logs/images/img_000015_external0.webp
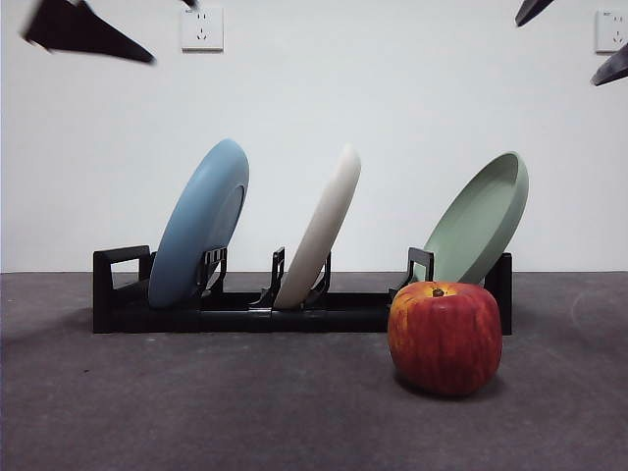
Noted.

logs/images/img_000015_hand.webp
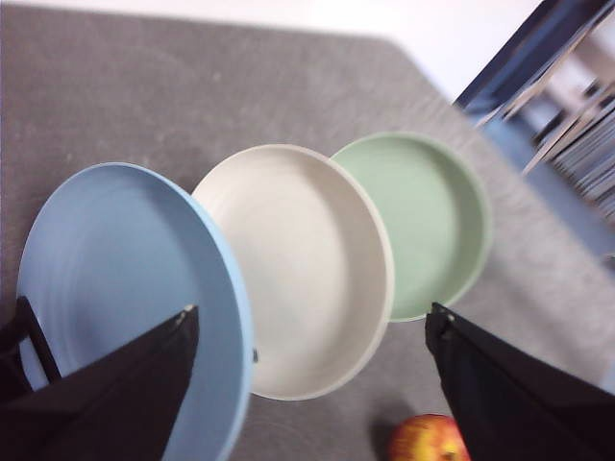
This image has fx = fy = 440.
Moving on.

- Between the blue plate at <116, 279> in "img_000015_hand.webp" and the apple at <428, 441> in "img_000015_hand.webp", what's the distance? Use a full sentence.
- From the blue plate at <116, 279> in "img_000015_hand.webp" to the apple at <428, 441> in "img_000015_hand.webp" it is 27.7 cm.
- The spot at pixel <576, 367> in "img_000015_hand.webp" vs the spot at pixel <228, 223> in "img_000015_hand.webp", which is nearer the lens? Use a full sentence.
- Between the spot at pixel <576, 367> in "img_000015_hand.webp" and the spot at pixel <228, 223> in "img_000015_hand.webp", the one that comes first in depth is the spot at pixel <228, 223> in "img_000015_hand.webp".
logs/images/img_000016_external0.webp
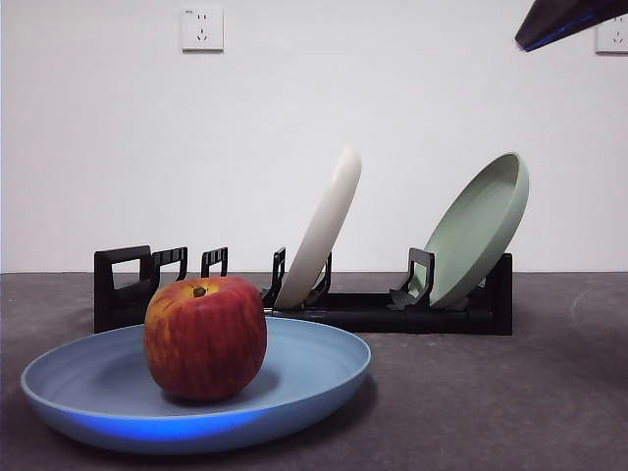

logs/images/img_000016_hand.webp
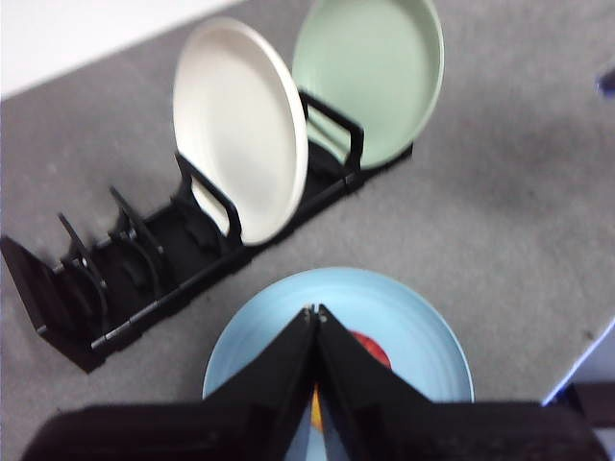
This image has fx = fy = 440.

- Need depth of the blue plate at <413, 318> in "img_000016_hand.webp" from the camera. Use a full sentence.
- The distance from the camera to the blue plate at <413, 318> in "img_000016_hand.webp" is 36.7 cm.
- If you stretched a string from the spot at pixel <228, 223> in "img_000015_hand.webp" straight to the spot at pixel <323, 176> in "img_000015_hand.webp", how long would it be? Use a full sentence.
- As the crow flies, the spot at pixel <228, 223> in "img_000015_hand.webp" to the spot at pixel <323, 176> in "img_000015_hand.webp" is 10.3 cm.
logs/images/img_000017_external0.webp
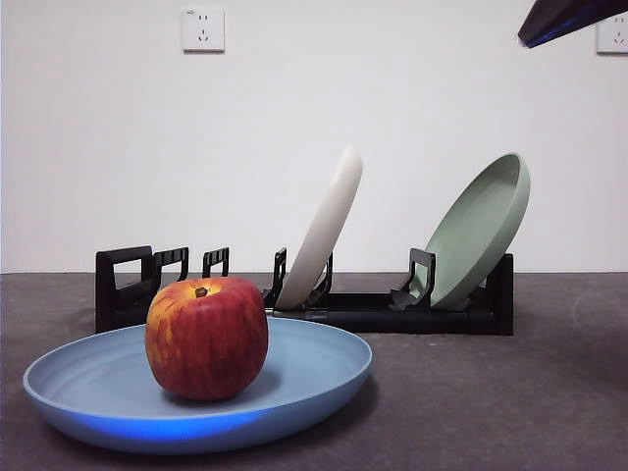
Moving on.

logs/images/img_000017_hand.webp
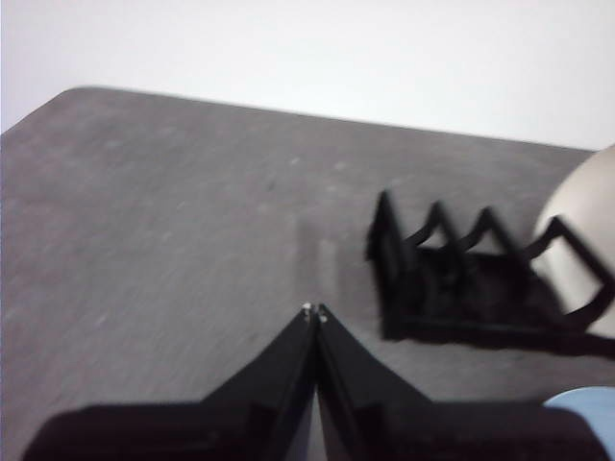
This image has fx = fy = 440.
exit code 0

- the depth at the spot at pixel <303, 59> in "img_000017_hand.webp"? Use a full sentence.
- By my estimate, the spot at pixel <303, 59> in "img_000017_hand.webp" is 72.0 cm from the camera.
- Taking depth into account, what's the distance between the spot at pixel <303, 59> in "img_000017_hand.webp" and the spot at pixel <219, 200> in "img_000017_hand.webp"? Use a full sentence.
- Taking depth into account, the spot at pixel <303, 59> in "img_000017_hand.webp" and the spot at pixel <219, 200> in "img_000017_hand.webp" are 35.2 cm apart.
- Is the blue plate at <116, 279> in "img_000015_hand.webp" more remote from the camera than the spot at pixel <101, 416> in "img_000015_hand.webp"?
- Yep
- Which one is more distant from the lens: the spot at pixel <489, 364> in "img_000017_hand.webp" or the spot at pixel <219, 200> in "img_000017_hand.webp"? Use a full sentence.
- Measured from the camera, the farther of the spot at pixel <489, 364> in "img_000017_hand.webp" and the spot at pixel <219, 200> in "img_000017_hand.webp" is the spot at pixel <219, 200> in "img_000017_hand.webp".
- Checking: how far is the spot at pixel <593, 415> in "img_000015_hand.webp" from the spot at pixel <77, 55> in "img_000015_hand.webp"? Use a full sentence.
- A straight line from the spot at pixel <593, 415> in "img_000015_hand.webp" to the spot at pixel <77, 55> in "img_000015_hand.webp" would be 62.0 cm long.
